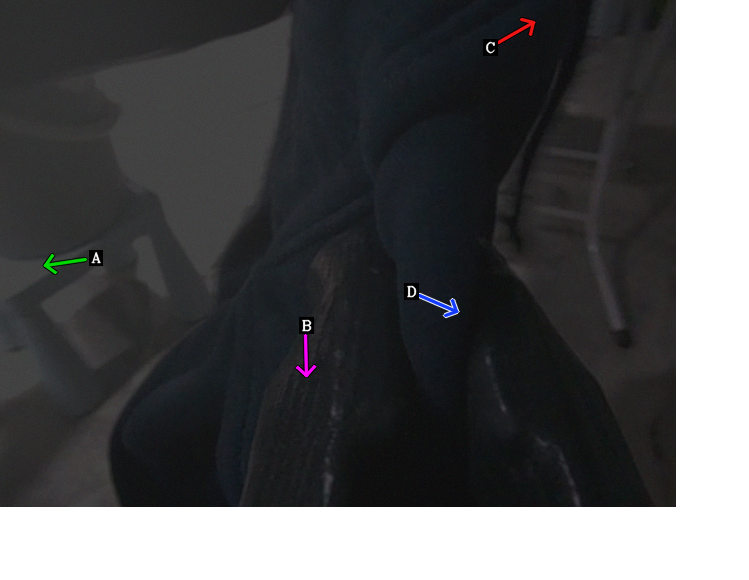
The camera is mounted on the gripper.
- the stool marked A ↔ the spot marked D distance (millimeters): 947
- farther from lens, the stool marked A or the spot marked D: stool marked A
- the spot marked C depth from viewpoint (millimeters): 70
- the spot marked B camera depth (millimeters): 61
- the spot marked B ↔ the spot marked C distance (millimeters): 49
